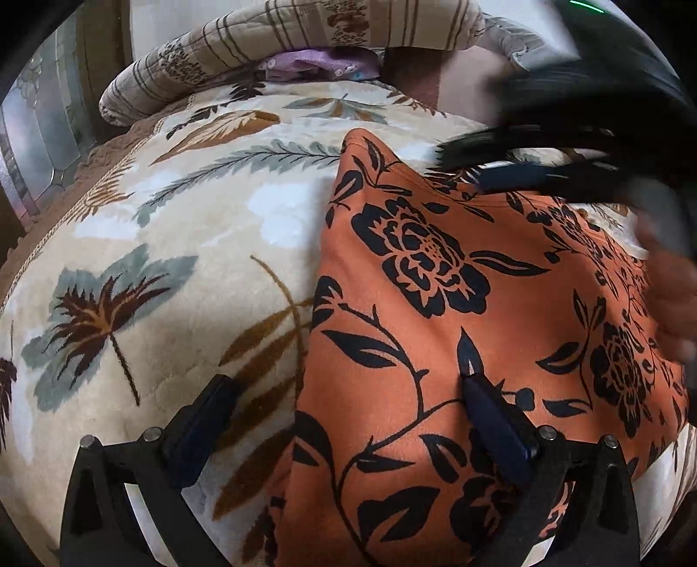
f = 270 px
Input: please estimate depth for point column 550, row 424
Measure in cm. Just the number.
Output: 8.7
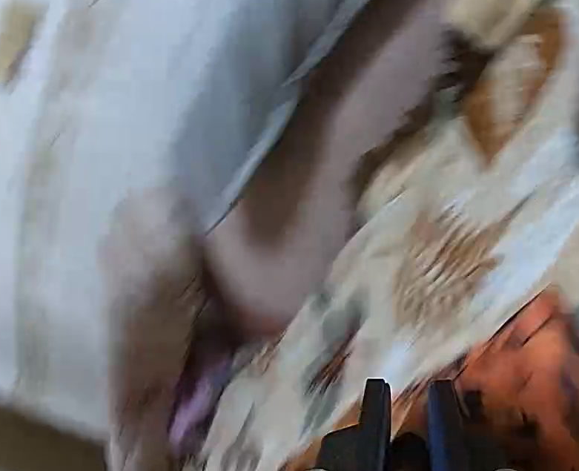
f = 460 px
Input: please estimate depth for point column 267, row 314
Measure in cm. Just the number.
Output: 66.9
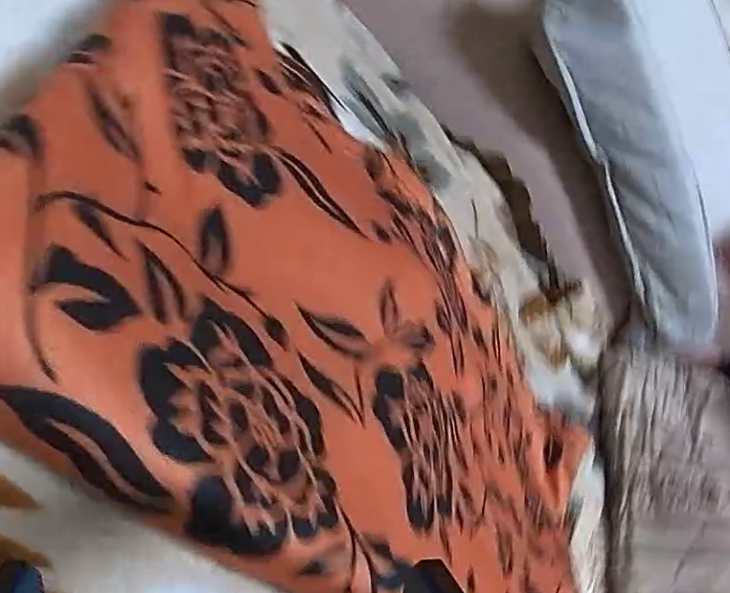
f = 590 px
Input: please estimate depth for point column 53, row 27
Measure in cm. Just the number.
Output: 18.2
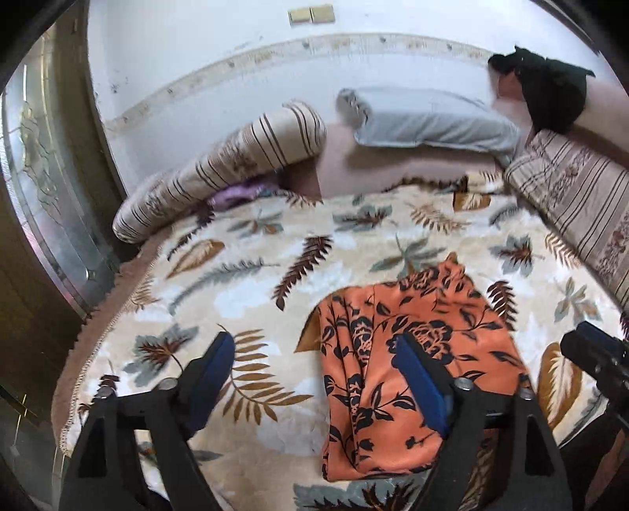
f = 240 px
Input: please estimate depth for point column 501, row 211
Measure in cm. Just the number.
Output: 50.8
